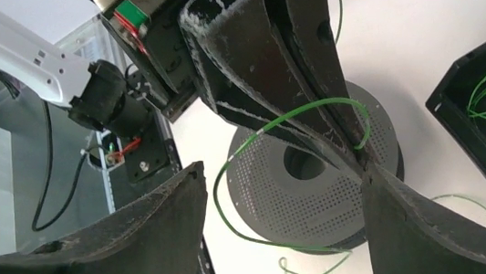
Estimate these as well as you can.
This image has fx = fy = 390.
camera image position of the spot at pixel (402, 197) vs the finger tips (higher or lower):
Lower.
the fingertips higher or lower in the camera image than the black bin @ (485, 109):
Lower.
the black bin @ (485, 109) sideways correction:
22.6 cm to the right.
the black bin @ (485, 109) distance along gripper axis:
21.2 cm.
